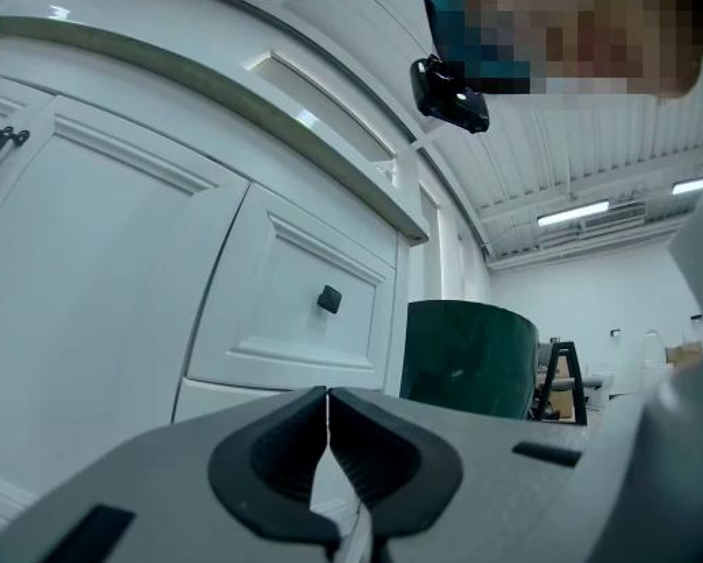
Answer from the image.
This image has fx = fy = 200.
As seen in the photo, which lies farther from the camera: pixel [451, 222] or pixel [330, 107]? pixel [451, 222]
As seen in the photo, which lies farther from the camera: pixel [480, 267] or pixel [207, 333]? pixel [480, 267]
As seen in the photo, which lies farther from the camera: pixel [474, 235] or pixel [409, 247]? pixel [474, 235]
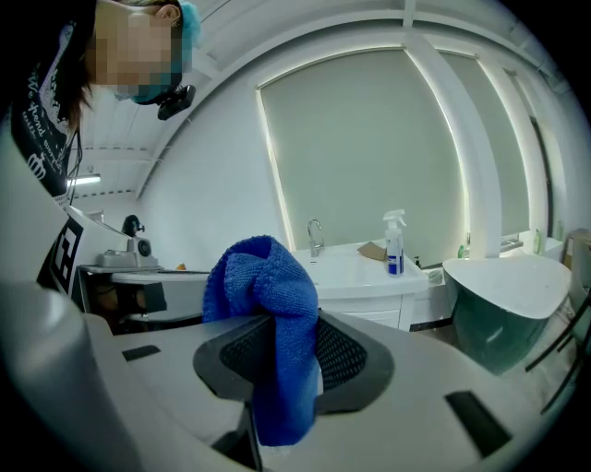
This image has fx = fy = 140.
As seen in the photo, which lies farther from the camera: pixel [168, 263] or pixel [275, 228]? pixel [168, 263]
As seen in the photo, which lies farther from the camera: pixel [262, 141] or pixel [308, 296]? pixel [262, 141]
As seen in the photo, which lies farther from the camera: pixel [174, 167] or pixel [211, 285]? pixel [174, 167]
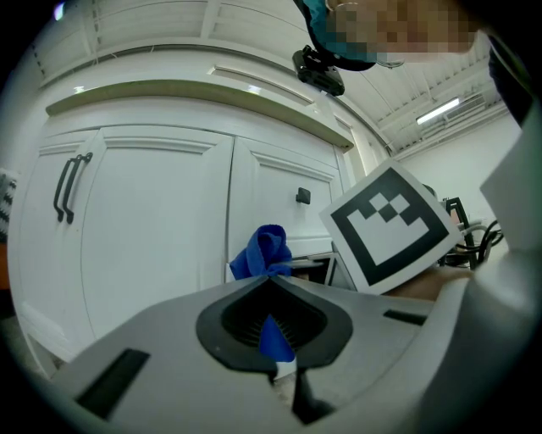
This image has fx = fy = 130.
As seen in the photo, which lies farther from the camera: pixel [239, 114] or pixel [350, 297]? pixel [239, 114]
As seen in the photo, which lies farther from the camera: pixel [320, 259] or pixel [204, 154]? pixel [204, 154]
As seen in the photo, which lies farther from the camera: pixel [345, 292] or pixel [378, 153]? pixel [378, 153]
